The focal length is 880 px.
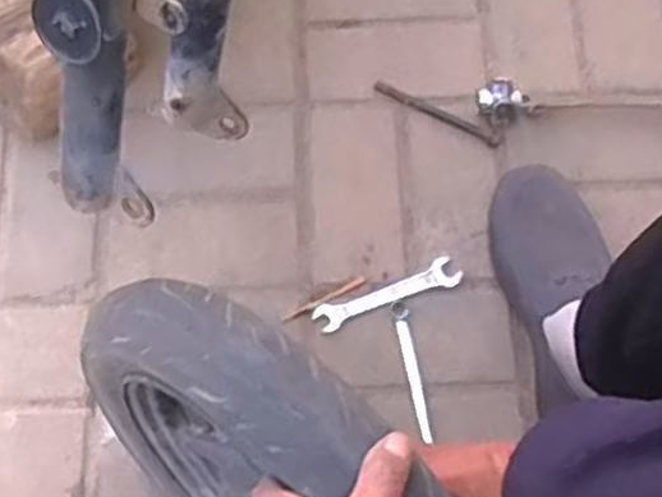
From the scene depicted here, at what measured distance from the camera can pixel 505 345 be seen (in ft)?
2.835

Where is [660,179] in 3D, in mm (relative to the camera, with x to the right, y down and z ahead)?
(339, -71, 914)

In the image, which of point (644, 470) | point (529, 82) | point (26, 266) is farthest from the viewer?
point (529, 82)

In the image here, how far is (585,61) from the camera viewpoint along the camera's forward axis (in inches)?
38.44

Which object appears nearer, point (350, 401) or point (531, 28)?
point (350, 401)

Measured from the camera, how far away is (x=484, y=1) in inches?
38.96

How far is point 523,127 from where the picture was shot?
93.3cm

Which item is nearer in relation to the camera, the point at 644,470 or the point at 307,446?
the point at 644,470

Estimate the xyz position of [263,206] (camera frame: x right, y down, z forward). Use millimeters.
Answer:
(-69, -43, 905)

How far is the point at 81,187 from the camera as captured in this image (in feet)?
1.872

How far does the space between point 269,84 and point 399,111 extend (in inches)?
5.73

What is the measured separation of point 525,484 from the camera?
463mm

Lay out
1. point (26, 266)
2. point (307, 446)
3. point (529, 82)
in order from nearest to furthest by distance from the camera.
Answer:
point (307, 446)
point (26, 266)
point (529, 82)

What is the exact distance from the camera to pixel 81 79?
0.512 meters

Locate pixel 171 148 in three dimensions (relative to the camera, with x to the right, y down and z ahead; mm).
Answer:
(-165, -103, 910)

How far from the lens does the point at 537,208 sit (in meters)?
0.825

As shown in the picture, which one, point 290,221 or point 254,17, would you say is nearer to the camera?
point 290,221

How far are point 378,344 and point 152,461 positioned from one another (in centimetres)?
25.0

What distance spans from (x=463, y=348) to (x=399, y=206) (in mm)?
158

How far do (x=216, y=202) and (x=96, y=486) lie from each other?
30.0 centimetres

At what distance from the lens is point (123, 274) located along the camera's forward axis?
0.883 meters

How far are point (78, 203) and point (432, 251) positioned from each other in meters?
0.409

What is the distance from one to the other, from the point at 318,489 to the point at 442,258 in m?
0.463
